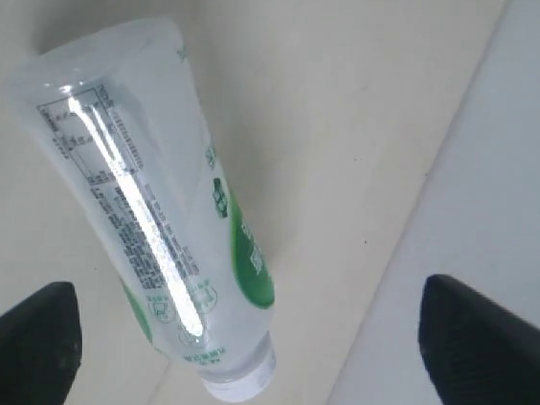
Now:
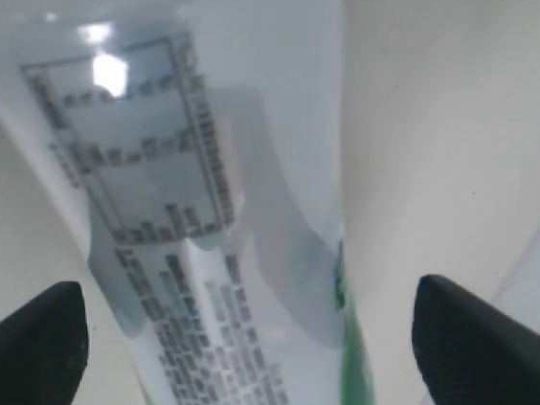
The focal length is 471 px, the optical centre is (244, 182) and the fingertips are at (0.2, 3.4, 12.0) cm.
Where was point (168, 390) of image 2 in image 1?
[133, 272]
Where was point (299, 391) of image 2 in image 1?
[204, 263]
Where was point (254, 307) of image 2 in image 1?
[166, 212]
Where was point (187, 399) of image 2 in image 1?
[144, 276]
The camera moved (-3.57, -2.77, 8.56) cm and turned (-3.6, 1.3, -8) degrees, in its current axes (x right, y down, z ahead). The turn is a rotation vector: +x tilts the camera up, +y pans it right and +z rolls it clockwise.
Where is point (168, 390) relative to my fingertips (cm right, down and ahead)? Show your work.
Match in image 1: (133, 272)
Lens distortion: small
With the camera's turn undone = (133, 272) rotated by (3.6, -1.3, 8) degrees = (113, 225)
Shift in y = 225 - 390 = -165 px
Pixels from centre = 225 - 182 = 43 px
Depth = (focal length · move down - pixels from centre · move ahead) / shift = (471 · (-2.77) - 43 · 8.56) / (-165) = (-1304.67 - 368.08) / (-165) = -1672.75 / (-165) = 10.1 cm
Right of the camera = (x - centre x) · depth / focal length = (168 - 244) · 10.1 / 471 = -1.6 cm
Down from the camera = (y - centre y) · depth / focal length = (390 - 182) · 10.1 / 471 = 4.5 cm
From the fingertips = (right, down, depth) - fingertips = (-1.6, 4.5, 10.1) - (0.2, 3.4, 12.0) = (-1.8, 1.1, -1.9) cm
Between the fingers? yes
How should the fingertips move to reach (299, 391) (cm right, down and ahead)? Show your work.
Match in image 1: (204, 263)
Lens distortion: small
With the camera's turn undone = (204, 263) rotated by (3.6, -1.3, 8) degrees = (185, 226)
Shift in y = 226 - 391 = -165 px
Pixels from centre = 226 - 182 = 44 px
Depth = (focal length · move down - pixels from centre · move ahead) / shift = (471 · (-2.77) - 44 · 8.56) / (-165) = (-1304.67 - 376.64) / (-165) = -1681.31 / (-165) = 10.2 cm
Right of the camera = (x - centre x) · depth / focal length = (299 - 244) · 10.2 / 471 = 1.2 cm
Down from the camera = (y - centre y) · depth / focal length = (391 - 182) · 10.2 / 471 = 4.5 cm
From the fingertips = (right, down, depth) - fingertips = (1.2, 4.5, 10.2) - (0.2, 3.4, 12.0) = (1.0, 1.1, -1.8) cm
Between the fingers? yes
